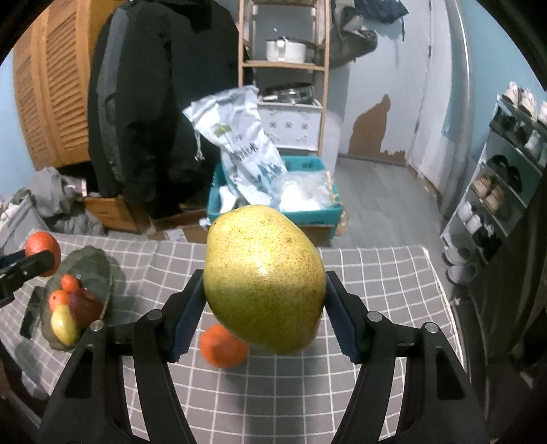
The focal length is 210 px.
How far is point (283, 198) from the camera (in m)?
0.552
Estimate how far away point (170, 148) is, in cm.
59.9
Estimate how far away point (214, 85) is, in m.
0.528
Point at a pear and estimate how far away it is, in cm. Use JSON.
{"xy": [265, 279], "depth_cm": 8.1}
